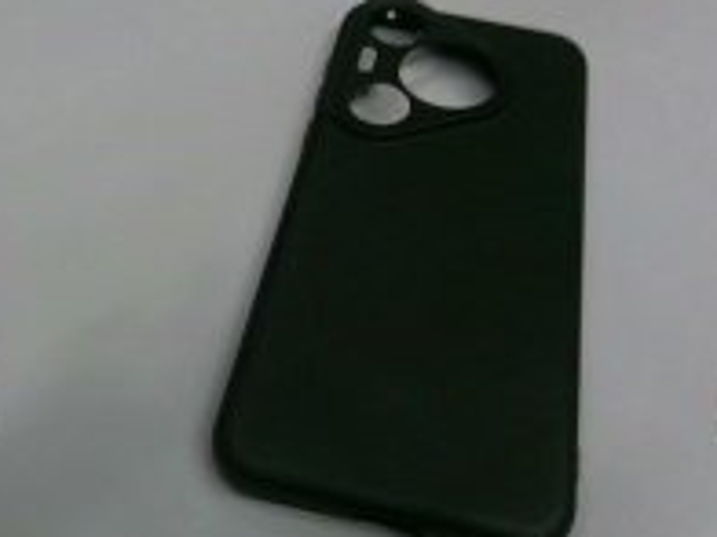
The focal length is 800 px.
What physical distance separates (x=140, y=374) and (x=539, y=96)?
0.138 m

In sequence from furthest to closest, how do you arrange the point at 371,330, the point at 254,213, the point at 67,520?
the point at 254,213 → the point at 371,330 → the point at 67,520

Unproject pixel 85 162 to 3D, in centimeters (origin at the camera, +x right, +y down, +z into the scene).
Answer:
(-7.7, -3.0, 21.8)

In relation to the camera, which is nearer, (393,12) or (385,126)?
(385,126)

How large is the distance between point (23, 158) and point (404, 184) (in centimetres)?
10.7

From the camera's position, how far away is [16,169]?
0.214m

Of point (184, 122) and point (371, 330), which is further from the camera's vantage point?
point (184, 122)

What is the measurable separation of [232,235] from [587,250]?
0.095m

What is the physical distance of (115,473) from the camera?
0.557ft

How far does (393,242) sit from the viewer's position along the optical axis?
0.199m

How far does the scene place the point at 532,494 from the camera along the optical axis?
6.61 inches

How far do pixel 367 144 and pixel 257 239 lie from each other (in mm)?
40

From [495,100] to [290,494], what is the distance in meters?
0.128

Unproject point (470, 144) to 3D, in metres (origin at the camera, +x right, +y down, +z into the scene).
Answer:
(0.030, -0.034, 0.222)

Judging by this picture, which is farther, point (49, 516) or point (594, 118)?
point (594, 118)

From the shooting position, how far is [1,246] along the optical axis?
199 millimetres

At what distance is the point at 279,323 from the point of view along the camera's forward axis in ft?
0.601

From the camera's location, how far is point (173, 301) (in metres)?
0.196

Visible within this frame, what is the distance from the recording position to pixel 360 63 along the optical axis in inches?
9.36

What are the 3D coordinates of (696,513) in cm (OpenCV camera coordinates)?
(7.3, 5.3, 18.0)

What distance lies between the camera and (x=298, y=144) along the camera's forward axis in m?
0.230

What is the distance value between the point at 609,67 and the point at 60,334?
0.189 meters

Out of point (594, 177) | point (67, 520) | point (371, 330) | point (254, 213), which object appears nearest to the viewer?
point (67, 520)
